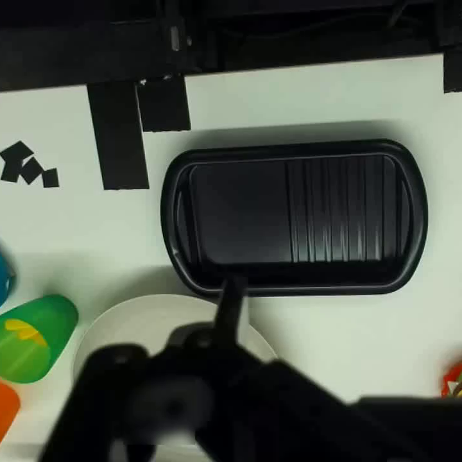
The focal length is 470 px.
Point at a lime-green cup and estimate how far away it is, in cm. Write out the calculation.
Pixel: (24, 337)
Edge pixels: (16, 307), (48, 370)
Span in pixels = √((48 - 16)² + (370 - 307)²) = 71 px
True span ≈ 7.2 cm
Distance from the camera = focal length × true span / span in pixels = 470 × 7.2 / 71 = 47.7 cm
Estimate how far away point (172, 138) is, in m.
0.47
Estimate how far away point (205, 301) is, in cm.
47.9
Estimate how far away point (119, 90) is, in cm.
46.0
